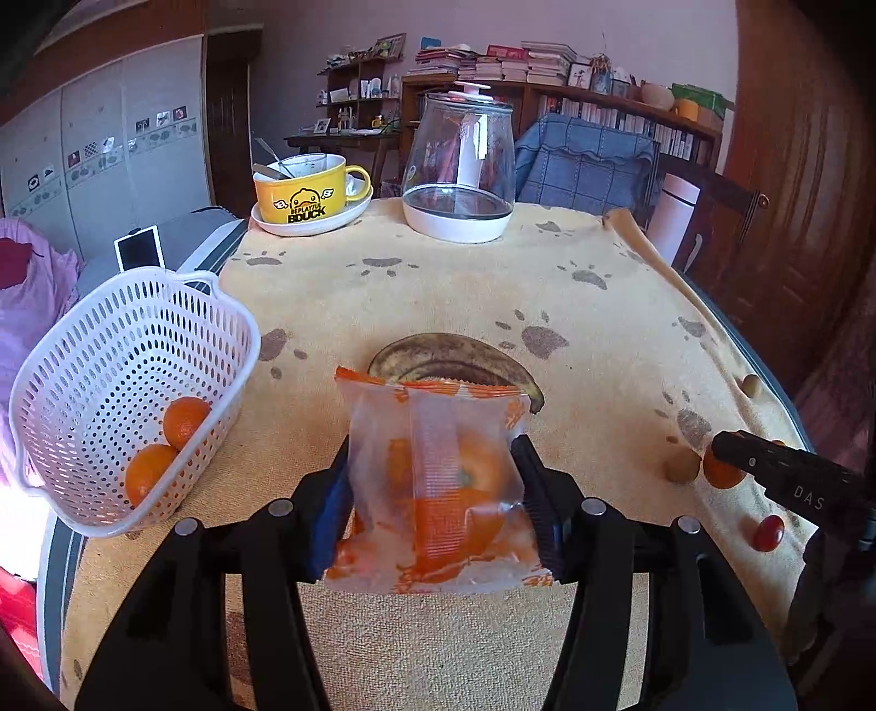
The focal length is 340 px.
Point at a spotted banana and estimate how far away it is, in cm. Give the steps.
Pixel: (455, 358)
Opposite edges: (381, 349), (535, 382)
Size in the image = sqrt((535 - 381)^2 + (382 - 349)^2) = 157 px
True size ≈ 10.5 cm
Distance = focal length * true size / size in the image = 340 * 10.5 / 157 = 22.7 cm
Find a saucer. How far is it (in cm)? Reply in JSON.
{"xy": [315, 225], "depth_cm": 37.6}
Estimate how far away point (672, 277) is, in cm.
41.1
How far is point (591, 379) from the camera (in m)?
0.251
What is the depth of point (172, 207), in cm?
227.5
